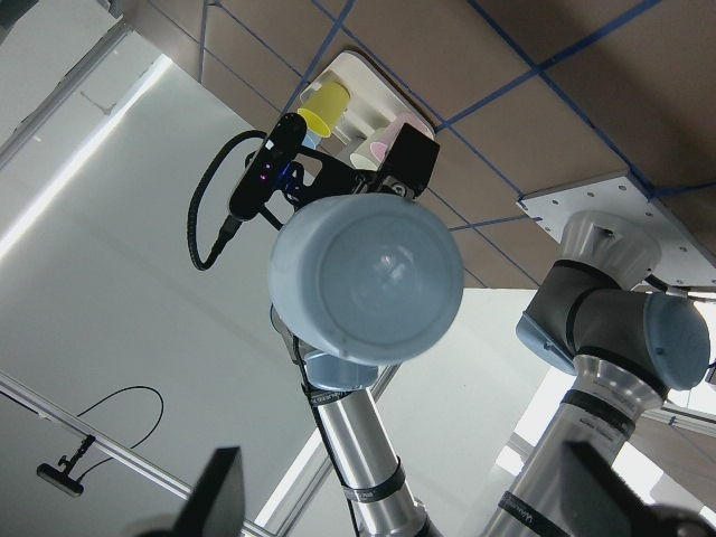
### How far into the scene is the point at (x=373, y=464), counting from the camera?
~63.6 centimetres

### How far into the scene is the point at (x=380, y=491), counting from the camera?
~64.3 centimetres

### How far into the scene is the point at (x=396, y=286), counting from the camera?
~17.9 centimetres

### How far into the scene is the point at (x=350, y=367), counting from the camera?
~48.5 centimetres

### How far into the scene is the point at (x=527, y=245), counting from the camera?
~108.7 centimetres

### How far into the scene is the point at (x=625, y=322), counting from the camera?
~65.4 centimetres

### the camera and the point at (x=76, y=371) less than 540 centimetres apart?
Yes

